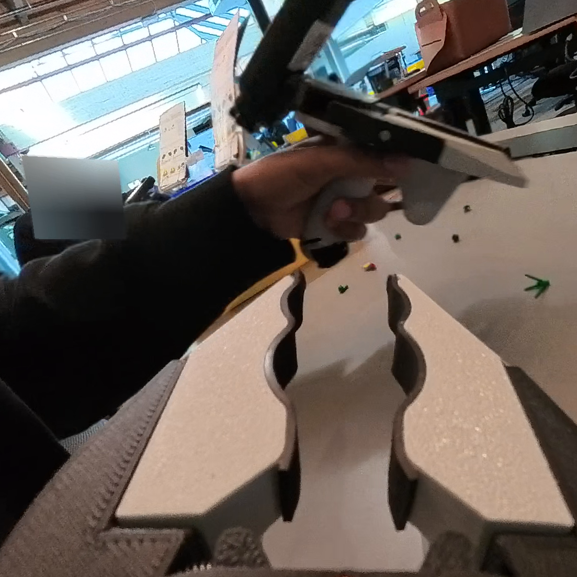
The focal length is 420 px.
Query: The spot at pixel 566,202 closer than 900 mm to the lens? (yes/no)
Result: Yes
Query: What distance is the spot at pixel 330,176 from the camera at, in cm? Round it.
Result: 29 cm, roughly.
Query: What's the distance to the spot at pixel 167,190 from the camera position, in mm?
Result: Approximately 2691 mm.
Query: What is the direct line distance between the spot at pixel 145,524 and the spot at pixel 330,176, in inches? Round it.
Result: 10 in
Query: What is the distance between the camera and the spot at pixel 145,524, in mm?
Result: It's 64 mm away.
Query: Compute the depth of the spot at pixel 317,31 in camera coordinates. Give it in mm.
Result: I'd estimate 260 mm.
